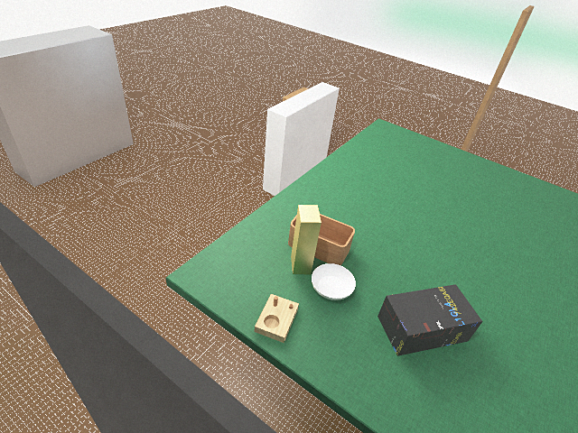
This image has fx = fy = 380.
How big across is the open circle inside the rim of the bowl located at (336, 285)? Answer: 4 inches
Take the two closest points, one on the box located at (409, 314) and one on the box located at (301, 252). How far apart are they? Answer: 7 inches
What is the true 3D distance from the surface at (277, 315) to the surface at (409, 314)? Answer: 10 inches
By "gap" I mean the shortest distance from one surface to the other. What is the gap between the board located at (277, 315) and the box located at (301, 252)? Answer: 3 inches
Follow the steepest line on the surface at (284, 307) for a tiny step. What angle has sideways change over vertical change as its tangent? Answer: 89°
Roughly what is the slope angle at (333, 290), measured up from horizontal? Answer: 0°
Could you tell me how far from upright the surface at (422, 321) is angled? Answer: 90°
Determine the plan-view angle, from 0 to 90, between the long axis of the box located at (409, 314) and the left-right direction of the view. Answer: 15°
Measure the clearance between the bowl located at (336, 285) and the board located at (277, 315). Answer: 2 inches
